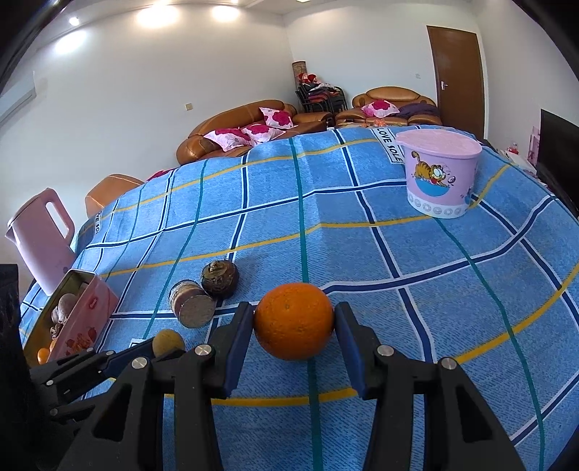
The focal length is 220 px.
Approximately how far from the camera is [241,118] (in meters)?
2.430

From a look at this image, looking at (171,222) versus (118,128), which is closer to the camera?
(171,222)

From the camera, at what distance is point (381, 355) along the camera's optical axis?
0.071m

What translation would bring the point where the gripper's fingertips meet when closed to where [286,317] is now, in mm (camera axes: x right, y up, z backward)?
(-4, 3, 22)

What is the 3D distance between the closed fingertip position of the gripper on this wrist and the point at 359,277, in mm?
70

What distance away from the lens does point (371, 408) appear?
9.5 cm

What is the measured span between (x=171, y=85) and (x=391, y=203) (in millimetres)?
2830

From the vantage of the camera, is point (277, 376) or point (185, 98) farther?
point (185, 98)

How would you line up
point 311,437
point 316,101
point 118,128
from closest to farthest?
point 311,437 → point 118,128 → point 316,101

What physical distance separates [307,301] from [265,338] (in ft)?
0.099

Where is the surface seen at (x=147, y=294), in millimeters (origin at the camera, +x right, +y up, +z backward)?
(-167, -51, -213)

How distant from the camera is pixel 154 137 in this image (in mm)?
1869

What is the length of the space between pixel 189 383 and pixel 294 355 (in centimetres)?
6.2

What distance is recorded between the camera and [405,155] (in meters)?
0.208

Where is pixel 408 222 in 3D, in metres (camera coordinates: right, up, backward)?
(0.125, 0.029, -0.214)

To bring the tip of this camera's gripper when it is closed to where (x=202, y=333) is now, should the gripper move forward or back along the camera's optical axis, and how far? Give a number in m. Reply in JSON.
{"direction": "forward", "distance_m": 0.036}

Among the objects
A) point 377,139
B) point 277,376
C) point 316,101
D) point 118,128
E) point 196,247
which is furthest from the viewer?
point 316,101

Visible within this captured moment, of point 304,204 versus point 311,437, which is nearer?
point 311,437

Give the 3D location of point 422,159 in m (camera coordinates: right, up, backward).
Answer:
(0.131, 0.090, -0.181)

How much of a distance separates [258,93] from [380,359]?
3718 mm

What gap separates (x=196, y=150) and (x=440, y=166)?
7.849 feet

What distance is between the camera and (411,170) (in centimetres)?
20.6

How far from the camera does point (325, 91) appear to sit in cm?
291.6

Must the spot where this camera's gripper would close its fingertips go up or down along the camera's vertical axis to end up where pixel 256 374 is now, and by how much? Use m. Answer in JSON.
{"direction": "down", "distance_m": 0.046}

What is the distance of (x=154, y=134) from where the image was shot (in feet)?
6.075

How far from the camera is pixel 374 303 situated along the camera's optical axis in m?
0.151

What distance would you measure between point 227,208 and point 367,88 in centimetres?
402.2
